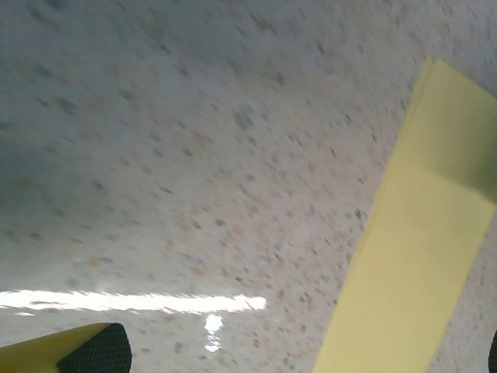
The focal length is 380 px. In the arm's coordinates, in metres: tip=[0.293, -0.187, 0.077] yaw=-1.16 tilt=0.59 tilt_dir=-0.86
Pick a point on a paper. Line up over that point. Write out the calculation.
Paper: pixel (419, 264)
Where the gripper would land: (217, 248)
Error right in the picture ~ 0.115 m
Error up in the picture ~ -0.036 m
Picture right, in the arm's axes = (cos(yaw), sin(yaw)) = (cos(-1.16), sin(-1.16)) = (0.399, -0.917)
Picture up, in the arm's axes = (-sin(yaw), cos(yaw)) = (0.917, 0.399)
Move = error right * picture right + error up * picture up = 0.115 * (0.399, -0.917) + (-0.036) * (0.917, 0.399) = (0.013, -0.120) m
Target = tip + move = (0.293, -0.187) + (0.013, -0.120) = (0.306, -0.307) m
Distance to move = sqrt(0.013**2 + (-0.120)**2) = 0.121 m
Already lined up (within 0.02 m)? 0.121 >= 0.02, so no
